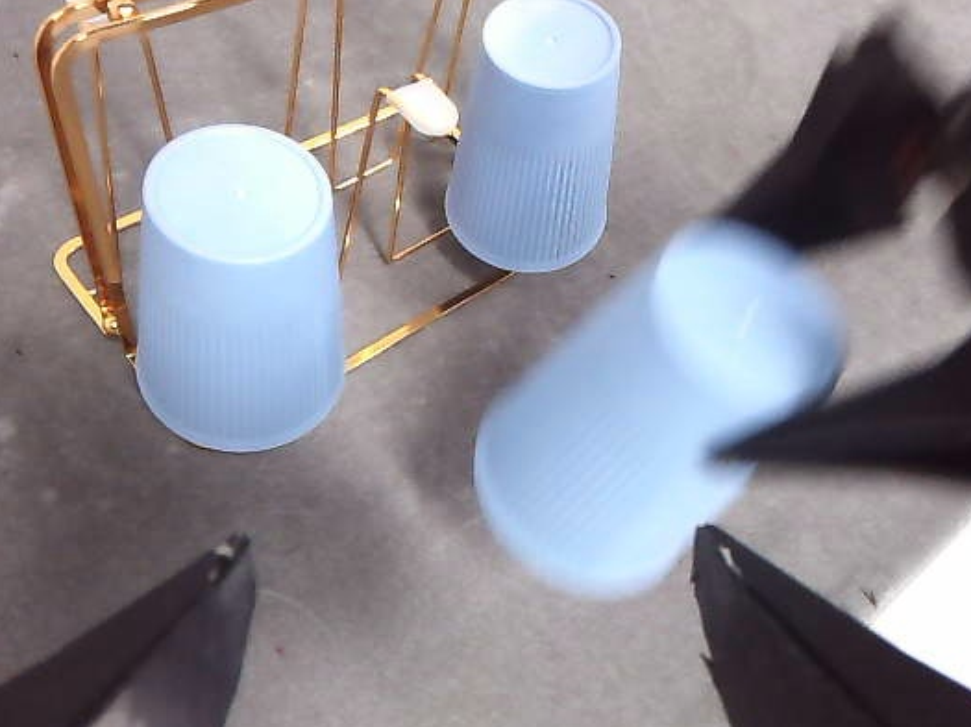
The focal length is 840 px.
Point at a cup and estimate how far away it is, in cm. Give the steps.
Location: (237, 278)
Edges: (139, 287), (339, 287)
Size in pixels = 339 - 139 = 200 px
Real size ≈ 6.5 cm
Distance = focal length × real size / size in pixels = 840 × 6.5 / 200 = 27.3 cm
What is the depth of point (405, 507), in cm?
38.4
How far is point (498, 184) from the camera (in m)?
0.380
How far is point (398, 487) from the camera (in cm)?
38.8
